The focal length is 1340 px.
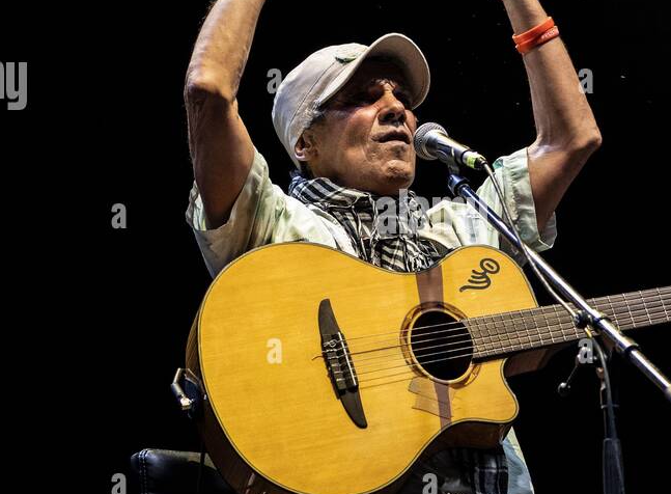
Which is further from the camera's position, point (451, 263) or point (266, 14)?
point (266, 14)

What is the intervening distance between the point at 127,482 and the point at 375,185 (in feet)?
3.65

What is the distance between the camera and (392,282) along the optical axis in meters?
2.97

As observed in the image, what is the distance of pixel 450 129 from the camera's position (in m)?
4.02

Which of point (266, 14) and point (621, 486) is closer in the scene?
point (621, 486)

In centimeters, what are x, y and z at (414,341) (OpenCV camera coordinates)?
(17, 21, 290)

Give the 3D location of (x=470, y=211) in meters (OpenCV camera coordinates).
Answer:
(0.34, -0.09, 3.36)

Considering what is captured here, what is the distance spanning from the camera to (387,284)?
9.72 feet

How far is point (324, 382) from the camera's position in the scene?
2.79 metres

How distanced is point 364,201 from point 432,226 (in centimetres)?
20

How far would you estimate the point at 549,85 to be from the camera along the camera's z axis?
330 cm

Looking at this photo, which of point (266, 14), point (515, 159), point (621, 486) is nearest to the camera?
point (621, 486)

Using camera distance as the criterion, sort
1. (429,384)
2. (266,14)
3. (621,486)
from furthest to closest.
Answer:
(266,14)
(429,384)
(621,486)

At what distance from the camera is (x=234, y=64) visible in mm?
2941

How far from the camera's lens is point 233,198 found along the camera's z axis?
3.03 meters

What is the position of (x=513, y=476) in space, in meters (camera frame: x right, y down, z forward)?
(0.41, 0.53, 3.04)

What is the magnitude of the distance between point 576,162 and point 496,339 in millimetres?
646

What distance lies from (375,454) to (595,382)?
1.18 m

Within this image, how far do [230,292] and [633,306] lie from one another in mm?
883

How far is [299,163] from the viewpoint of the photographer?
3.42m

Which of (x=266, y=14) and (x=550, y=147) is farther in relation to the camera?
(x=266, y=14)

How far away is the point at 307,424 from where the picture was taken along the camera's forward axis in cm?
274

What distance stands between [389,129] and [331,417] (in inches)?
32.2
